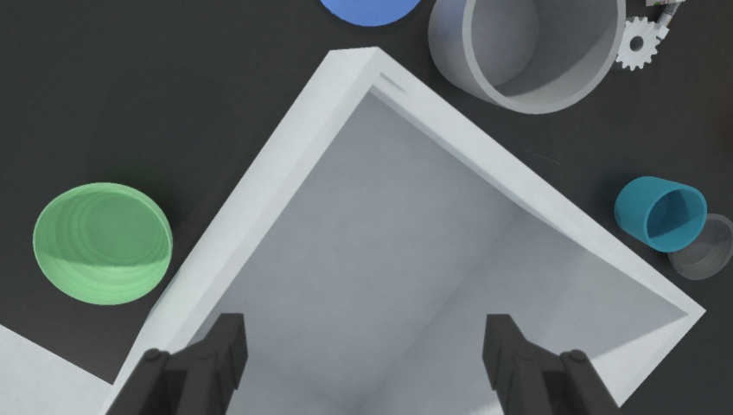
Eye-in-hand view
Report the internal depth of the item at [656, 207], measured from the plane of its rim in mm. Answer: 35 mm
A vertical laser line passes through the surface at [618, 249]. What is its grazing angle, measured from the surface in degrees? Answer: 90 degrees
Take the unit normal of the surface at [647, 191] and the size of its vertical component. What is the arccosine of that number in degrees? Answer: 88 degrees
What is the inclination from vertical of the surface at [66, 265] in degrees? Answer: 21 degrees
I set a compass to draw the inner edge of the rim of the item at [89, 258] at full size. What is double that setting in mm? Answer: 79 mm
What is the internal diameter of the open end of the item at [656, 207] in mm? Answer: 49 mm
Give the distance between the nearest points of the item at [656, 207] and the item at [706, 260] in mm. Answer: 8 mm
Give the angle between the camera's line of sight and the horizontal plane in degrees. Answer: 71 degrees
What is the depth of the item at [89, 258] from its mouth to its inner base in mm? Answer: 38 mm
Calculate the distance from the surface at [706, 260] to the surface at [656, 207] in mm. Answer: 76 mm
